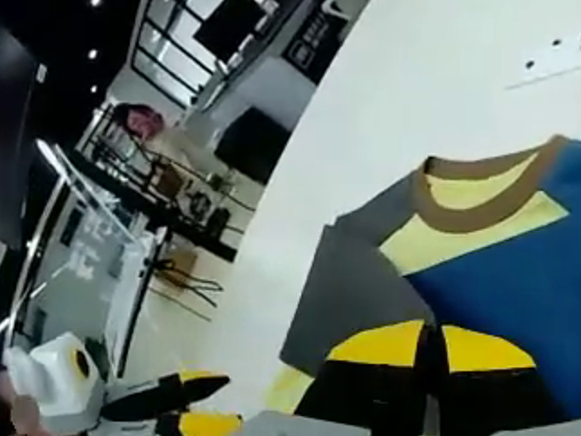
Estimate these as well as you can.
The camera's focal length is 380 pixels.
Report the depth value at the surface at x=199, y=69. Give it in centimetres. Approximately 529.0 cm
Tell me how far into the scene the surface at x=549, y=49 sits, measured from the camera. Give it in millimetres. Approximately 249 mm
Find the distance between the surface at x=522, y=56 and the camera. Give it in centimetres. Approximately 27.6 cm
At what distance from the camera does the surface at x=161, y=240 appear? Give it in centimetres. Approximately 68.9 cm
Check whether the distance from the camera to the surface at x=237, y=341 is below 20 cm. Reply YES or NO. NO
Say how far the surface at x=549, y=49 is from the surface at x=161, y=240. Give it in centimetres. Approximately 66.9 cm
